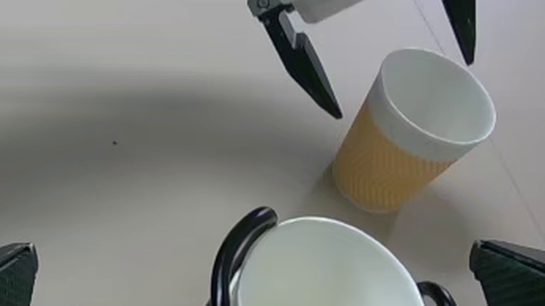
- width (the tan-yellow paper cup near (377, 161)) (mm): 61
- the tan-yellow paper cup near (377, 161) size along longest axis (mm): 100
- estimated depth of the tan-yellow paper cup near (377, 161) (mm): 369
